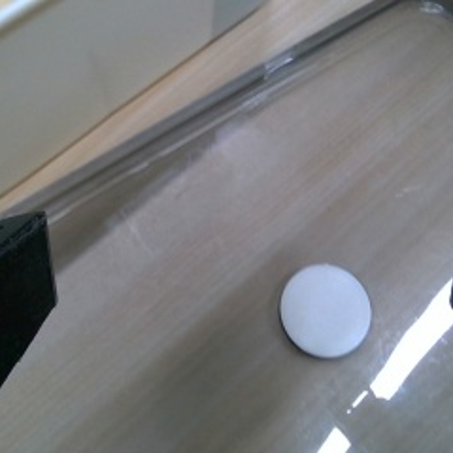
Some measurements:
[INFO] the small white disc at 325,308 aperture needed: 3.5 cm
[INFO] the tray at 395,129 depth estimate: 18.6 cm
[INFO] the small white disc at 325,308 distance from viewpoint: 15.8 cm
